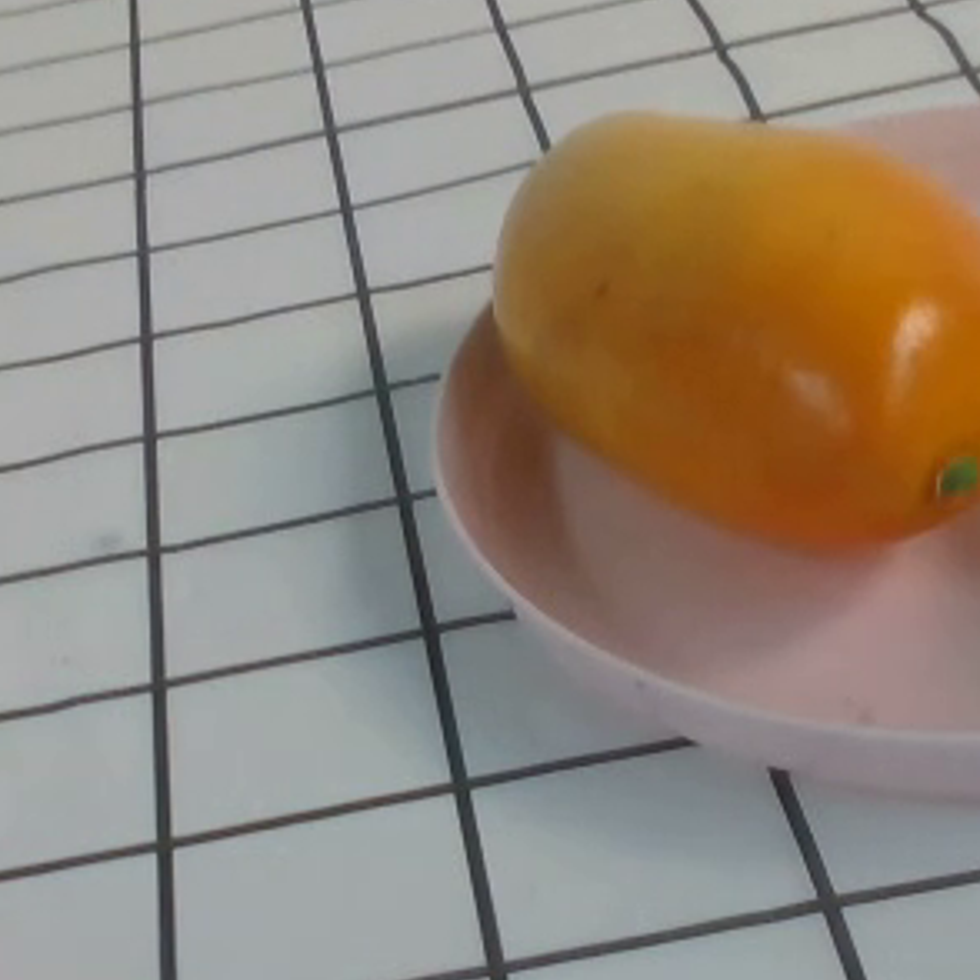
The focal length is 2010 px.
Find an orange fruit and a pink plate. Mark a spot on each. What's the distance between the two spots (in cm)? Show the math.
Orange fruit: at (765, 325), depth: about 29.7 cm
Pink plate: at (931, 708), depth: about 30.1 cm
Gap across the image: about 6.2 cm
Depth gap = 30.1 - 29.7 = 0.4 cm
Distance = sqrt(gap across the image^2 + depth gap^2) = sqrt(6.2^2 + 0.4^2) = 6.2 cm
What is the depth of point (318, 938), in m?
0.291
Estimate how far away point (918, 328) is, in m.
0.288
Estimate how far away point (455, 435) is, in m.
0.345
